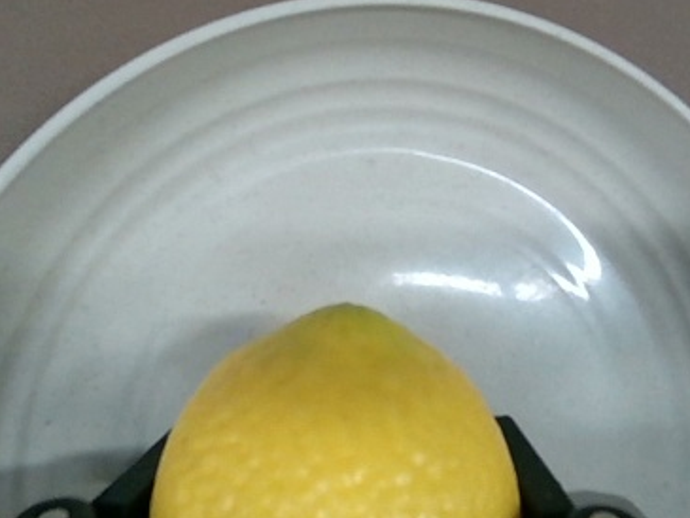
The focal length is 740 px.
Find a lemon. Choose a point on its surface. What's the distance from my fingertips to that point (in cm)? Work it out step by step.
Where the fingertips would meet: at (351, 462), depth ≈ 16.4 cm
Lemon: at (335, 490), depth ≈ 9.8 cm
Ahead = object depth - fingertip depth = 9.8 - 16.4 = -6.6 cm
Right of the fingertips ≈ 0.2 cm
Down from the fingertips ≈ -2.1 cm
Distance = √(ahead² + right² + down²) = √((-6.6)² + 0.2² + (-2.1)²) = 6.9 cm
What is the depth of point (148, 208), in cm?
14.8
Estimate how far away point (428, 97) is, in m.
0.163
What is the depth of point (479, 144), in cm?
16.8
